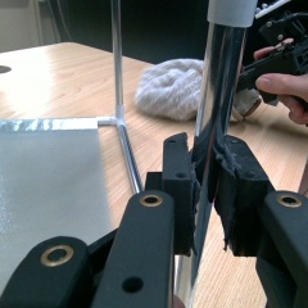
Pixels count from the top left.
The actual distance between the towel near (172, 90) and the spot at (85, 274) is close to 13in.
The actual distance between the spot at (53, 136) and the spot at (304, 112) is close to 12in.
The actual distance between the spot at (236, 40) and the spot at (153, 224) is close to 2in.
